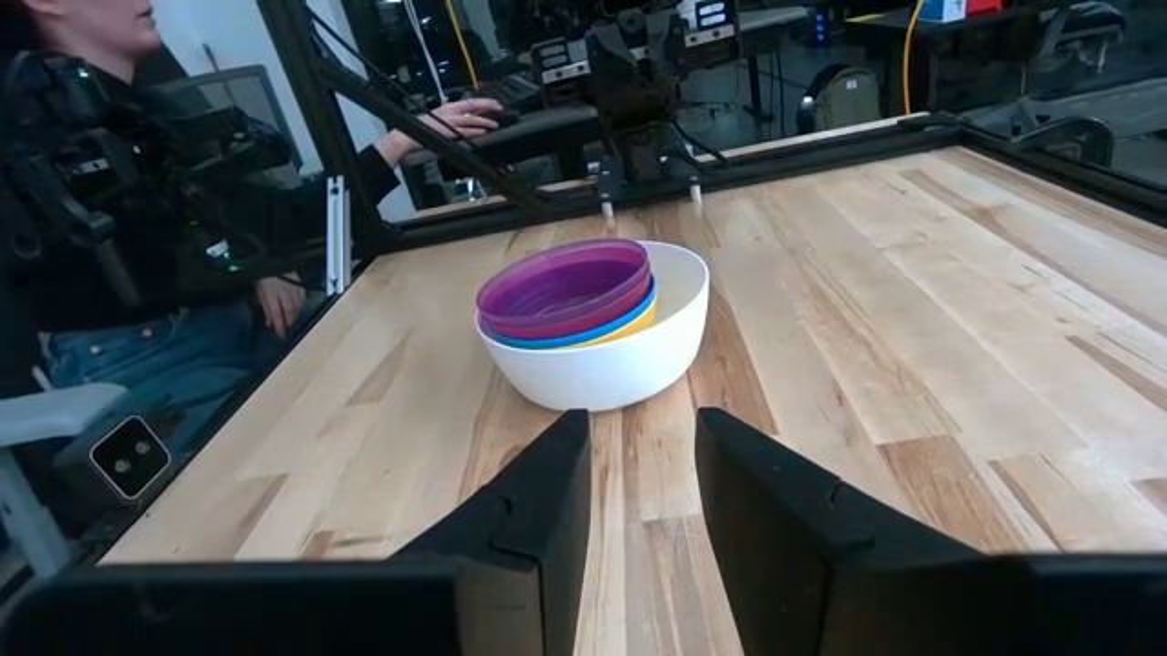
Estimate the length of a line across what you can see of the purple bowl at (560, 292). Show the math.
Physical size ≈ 11.1 cm
Edge pixels: (480, 310), (648, 271)
Size in the image = √((648 − 480)² + (310 − 271)²) = 172 px
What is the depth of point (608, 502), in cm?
30.7
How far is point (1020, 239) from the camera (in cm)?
45.7
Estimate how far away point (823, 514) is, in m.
0.065
